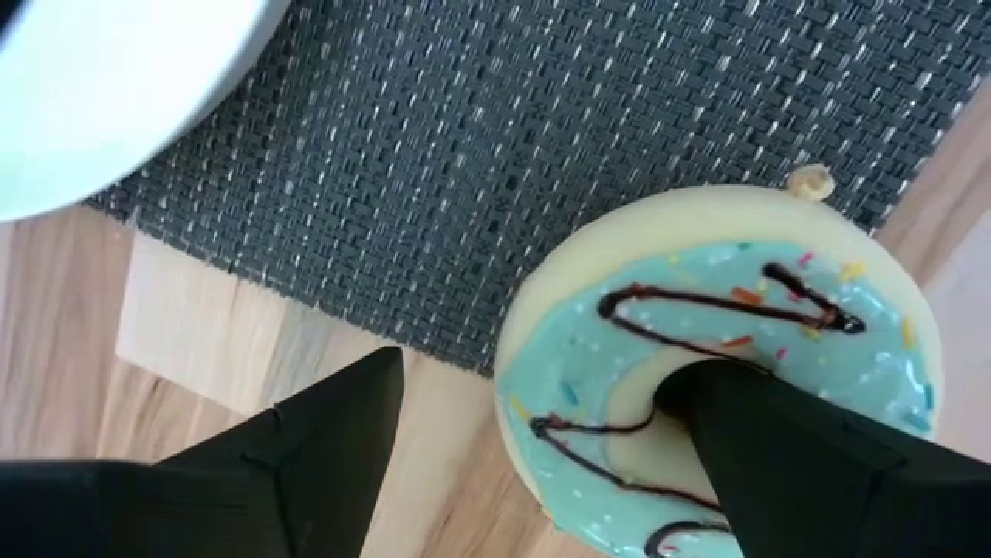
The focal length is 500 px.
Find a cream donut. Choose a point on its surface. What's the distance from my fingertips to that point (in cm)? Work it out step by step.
Where the fingertips would meet: at (545, 372), depth ≈ 11.0 cm
Cream donut: at (728, 272), depth ≈ 7.8 cm
Ahead = object depth − fingertip depth = 7.8 − 11.0 = -3.2 cm
Right of the fingertips ≈ 2.6 cm
Down from the fingertips ≈ -2.1 cm
Straight-line distance = √(ahead² + right² + down²) = √((-3.2)² + 2.6² + (-2.1)²) = 4.6 cm
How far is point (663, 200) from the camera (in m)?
0.086
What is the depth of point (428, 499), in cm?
13.9
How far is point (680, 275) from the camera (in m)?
0.080
